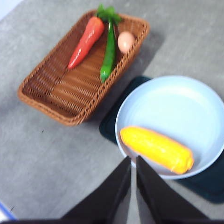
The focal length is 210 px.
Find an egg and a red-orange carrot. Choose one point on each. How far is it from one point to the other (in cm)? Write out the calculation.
Egg: pixel (126, 41), depth: about 47.9 cm
Red-orange carrot: pixel (87, 41), depth: about 51.3 cm
Gap in the image plane: about 9.7 cm
Depth gap = 51.3 - 47.9 = 3.4 cm
Total distance = sqrt(gap in the image plane^2 + depth gap^2) = sqrt(9.7^2 + 3.4^2) = 10.3 cm
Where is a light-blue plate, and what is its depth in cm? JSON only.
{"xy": [184, 107], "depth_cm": 41.2}
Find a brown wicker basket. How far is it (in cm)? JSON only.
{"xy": [68, 89], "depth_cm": 50.0}
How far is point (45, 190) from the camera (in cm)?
39.7
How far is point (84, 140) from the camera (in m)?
0.43
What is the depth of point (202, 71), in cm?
45.5
